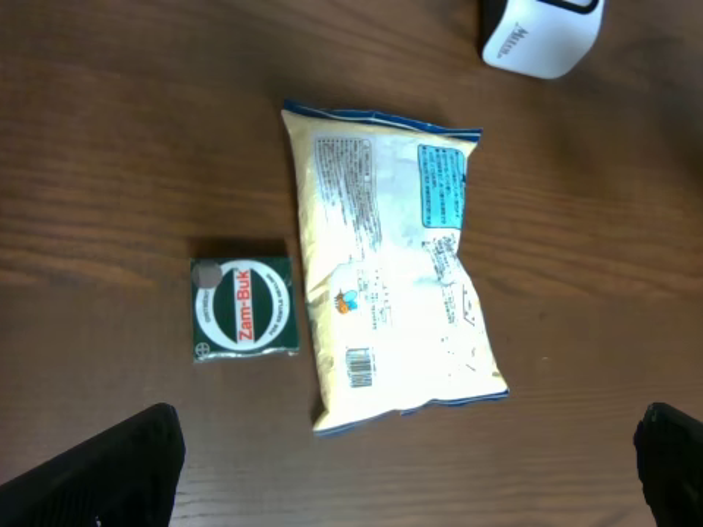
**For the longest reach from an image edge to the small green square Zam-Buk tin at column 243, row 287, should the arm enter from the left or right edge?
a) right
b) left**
a)

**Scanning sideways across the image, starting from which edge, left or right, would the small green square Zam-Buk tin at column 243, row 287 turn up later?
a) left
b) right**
b)

